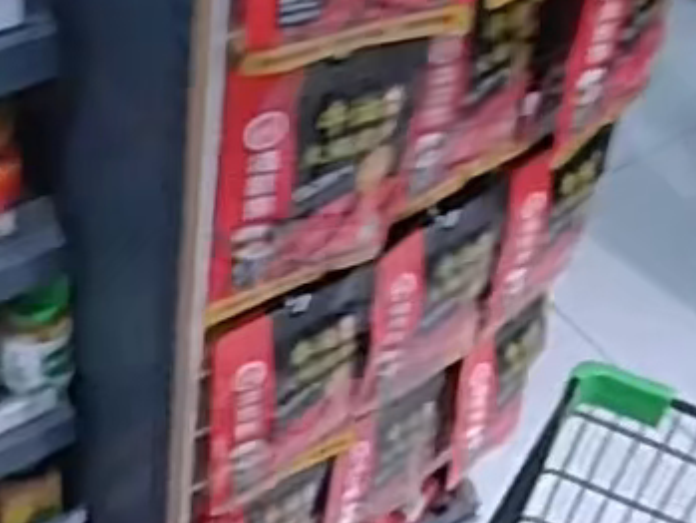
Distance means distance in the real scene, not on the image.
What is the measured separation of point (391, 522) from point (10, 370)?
65.2cm

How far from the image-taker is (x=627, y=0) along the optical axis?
99.7 cm

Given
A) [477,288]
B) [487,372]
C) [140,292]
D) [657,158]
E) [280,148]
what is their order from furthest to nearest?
[657,158] > [487,372] > [477,288] > [140,292] > [280,148]

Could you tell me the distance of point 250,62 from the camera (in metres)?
0.730

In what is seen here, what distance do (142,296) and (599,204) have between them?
5.150 ft

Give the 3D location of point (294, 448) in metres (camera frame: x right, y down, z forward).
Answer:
(-0.046, 0.157, 1.067)

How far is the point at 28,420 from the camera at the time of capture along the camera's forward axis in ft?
3.573

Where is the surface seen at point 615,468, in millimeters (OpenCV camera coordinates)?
(232, 180, 1116)

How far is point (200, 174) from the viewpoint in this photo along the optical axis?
0.811 m

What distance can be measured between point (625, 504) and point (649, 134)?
1369 mm

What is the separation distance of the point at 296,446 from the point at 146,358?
152 millimetres

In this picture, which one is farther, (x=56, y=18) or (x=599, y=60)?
(x=599, y=60)

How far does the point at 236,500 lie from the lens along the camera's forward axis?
1048 mm

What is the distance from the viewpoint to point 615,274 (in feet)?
7.865

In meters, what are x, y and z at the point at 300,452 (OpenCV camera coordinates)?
(-0.041, 0.163, 1.083)

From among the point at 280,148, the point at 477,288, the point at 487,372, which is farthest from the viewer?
the point at 487,372

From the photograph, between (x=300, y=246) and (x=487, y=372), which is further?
(x=487, y=372)

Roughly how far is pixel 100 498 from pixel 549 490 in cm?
43.4

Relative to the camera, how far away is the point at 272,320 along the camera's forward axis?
94.3 centimetres

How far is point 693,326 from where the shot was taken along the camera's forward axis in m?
2.335

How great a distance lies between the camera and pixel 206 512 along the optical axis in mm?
1045

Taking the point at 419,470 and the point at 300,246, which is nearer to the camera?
the point at 300,246

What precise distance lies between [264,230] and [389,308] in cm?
21.5
